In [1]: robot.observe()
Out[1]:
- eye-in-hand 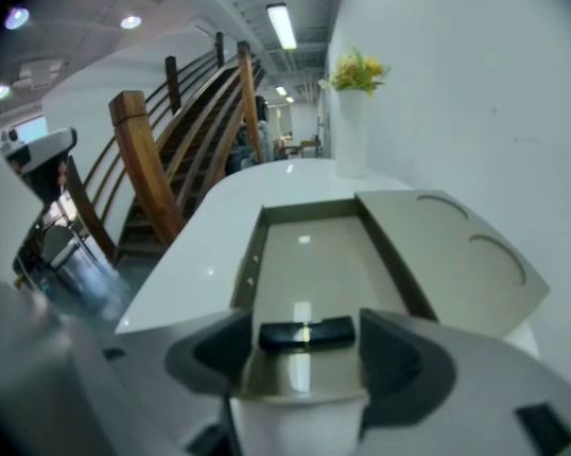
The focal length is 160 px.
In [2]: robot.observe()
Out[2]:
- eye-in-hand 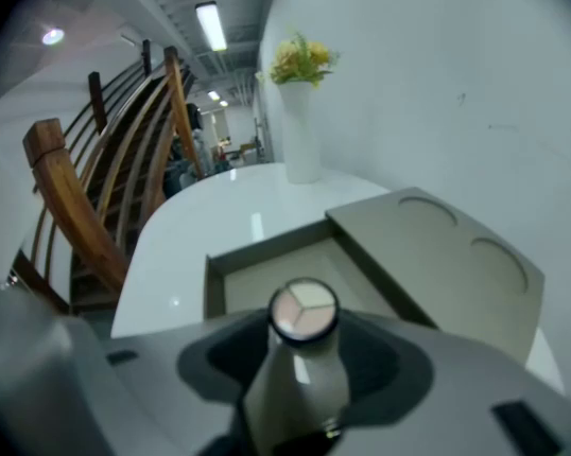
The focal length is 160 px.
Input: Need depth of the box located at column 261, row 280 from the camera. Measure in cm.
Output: 17.6
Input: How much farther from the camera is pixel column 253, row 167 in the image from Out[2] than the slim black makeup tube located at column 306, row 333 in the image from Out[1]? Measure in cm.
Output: 51.7
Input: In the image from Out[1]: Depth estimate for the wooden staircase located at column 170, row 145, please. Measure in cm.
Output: 204.2
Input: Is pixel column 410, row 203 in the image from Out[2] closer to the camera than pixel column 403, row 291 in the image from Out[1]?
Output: No
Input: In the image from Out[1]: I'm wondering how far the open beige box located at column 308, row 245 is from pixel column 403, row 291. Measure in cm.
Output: 12.9
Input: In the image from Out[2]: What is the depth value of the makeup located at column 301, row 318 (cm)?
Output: 10.2
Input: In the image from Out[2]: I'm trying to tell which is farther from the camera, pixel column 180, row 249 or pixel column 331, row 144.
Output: pixel column 331, row 144
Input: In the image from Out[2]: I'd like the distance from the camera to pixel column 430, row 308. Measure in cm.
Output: 7.6
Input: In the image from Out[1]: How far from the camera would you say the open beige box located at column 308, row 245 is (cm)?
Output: 21.4
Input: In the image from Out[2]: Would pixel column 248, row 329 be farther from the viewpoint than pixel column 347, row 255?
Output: No
